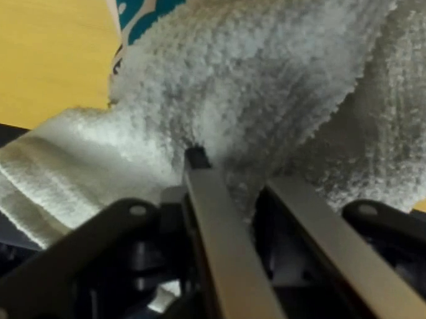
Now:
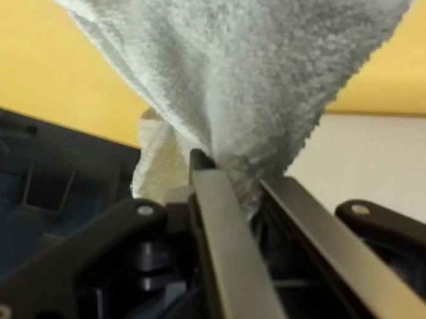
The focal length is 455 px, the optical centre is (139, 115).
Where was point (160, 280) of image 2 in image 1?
on the gripper
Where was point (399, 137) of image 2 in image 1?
out of view
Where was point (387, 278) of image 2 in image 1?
on the gripper
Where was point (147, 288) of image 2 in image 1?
on the gripper
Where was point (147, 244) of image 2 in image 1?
on the gripper
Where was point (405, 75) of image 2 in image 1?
out of view
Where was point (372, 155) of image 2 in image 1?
out of view
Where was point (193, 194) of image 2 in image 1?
on the gripper
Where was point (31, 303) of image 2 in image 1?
on the gripper
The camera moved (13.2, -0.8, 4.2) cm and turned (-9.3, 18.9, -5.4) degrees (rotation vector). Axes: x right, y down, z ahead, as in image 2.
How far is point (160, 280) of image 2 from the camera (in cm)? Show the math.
Same point in image 1: it moves with the camera, so can't triangulate
Depth ≈ 12.1 cm
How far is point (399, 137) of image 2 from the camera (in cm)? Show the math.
Same point in image 1: out of view, so can't triangulate
Depth ≈ 47.4 cm
